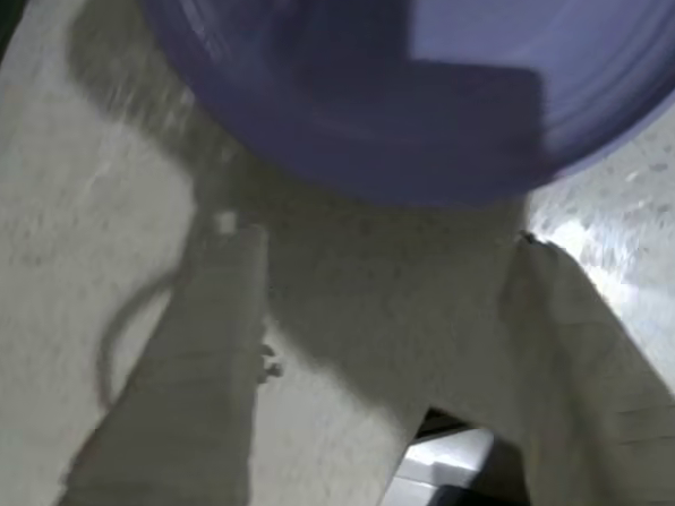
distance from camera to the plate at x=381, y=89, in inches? about 10.0 inches
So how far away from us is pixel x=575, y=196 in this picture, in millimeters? about 260 millimeters
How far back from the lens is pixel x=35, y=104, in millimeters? about 289 millimeters
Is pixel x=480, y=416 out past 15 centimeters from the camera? yes
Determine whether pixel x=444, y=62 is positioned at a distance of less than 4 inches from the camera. no
